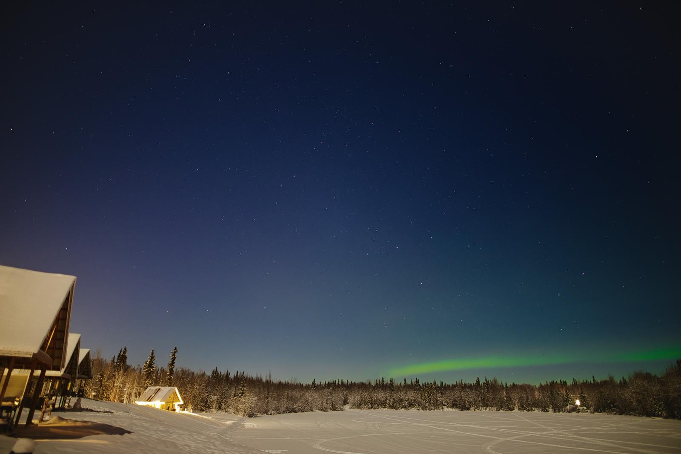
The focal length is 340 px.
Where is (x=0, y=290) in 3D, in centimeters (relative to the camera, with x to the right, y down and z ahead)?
(-1278, 237, 1287)

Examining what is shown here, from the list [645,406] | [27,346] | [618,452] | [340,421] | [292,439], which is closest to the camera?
[27,346]

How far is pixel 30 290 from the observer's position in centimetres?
1330

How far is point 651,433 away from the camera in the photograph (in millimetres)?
38625

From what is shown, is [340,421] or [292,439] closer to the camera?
[292,439]

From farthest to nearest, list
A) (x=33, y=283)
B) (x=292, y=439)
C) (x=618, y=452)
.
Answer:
1. (x=292, y=439)
2. (x=618, y=452)
3. (x=33, y=283)

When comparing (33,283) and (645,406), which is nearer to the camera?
(33,283)

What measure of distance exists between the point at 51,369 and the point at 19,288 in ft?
18.2

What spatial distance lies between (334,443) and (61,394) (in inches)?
886

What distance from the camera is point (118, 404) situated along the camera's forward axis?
39.2 m

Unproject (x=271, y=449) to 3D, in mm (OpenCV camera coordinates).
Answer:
(-4856, 15615, 24062)

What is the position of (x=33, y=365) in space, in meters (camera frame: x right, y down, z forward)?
(-12.49, 5.62, 13.94)

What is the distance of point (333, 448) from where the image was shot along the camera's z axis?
27.2 meters

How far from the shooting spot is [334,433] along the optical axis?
39.8 metres

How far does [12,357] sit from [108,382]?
2821 inches

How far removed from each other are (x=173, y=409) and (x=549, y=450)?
186 feet

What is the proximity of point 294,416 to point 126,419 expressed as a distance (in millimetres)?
63317

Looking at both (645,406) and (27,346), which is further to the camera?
(645,406)

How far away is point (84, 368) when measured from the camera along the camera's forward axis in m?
35.3

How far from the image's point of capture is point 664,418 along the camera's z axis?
6372 centimetres

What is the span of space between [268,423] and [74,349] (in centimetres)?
3521

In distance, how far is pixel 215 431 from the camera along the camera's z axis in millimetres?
34188

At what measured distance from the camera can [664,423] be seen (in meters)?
53.0
